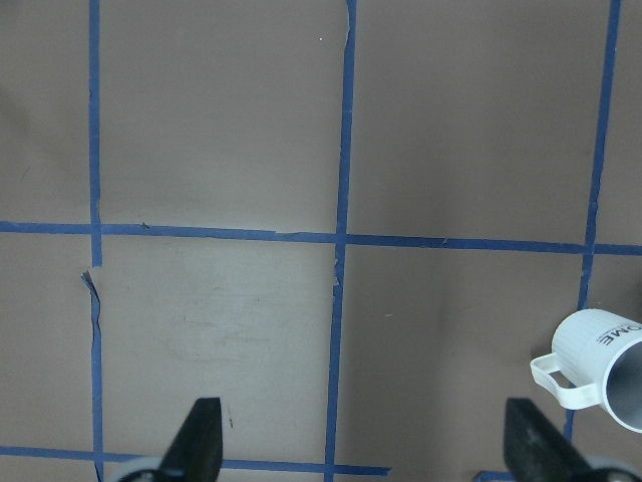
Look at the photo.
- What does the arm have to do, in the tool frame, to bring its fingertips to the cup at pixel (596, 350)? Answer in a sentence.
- It's 213 mm right, 58 mm down and 223 mm forward in the gripper's frame.
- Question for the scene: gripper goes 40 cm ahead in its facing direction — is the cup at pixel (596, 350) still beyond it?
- nope
